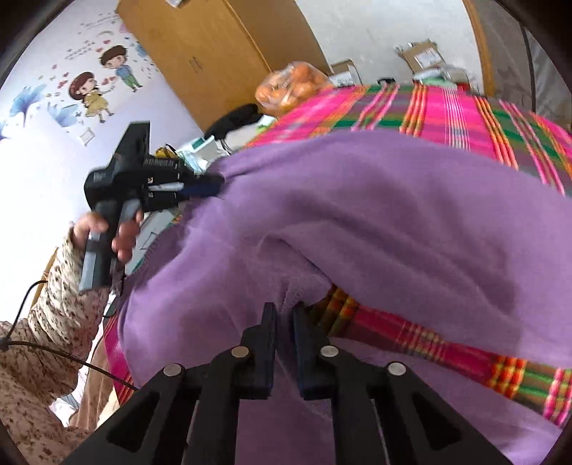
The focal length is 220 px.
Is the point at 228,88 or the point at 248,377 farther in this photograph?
the point at 228,88

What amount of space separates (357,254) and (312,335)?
6.8 cm

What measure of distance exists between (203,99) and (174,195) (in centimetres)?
121.5

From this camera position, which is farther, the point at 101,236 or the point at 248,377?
the point at 101,236

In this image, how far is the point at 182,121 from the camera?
122.2 cm

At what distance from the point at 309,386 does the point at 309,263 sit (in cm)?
8.8

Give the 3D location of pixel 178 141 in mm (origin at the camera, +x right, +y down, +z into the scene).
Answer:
(-732, -760, 1259)

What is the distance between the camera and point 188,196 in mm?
270

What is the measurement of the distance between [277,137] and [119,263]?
0.297 metres

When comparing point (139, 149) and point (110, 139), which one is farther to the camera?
point (110, 139)

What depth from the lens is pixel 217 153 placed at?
24.04 inches

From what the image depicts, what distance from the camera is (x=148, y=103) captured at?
39.19 inches

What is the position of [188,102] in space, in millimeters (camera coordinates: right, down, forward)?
(-635, -994, 1121)

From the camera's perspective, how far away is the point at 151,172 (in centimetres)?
18.3

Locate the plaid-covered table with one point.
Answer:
(447, 107)

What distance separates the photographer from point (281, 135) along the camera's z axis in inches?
13.00

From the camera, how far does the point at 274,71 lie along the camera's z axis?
730 mm

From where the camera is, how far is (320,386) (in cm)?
6.5
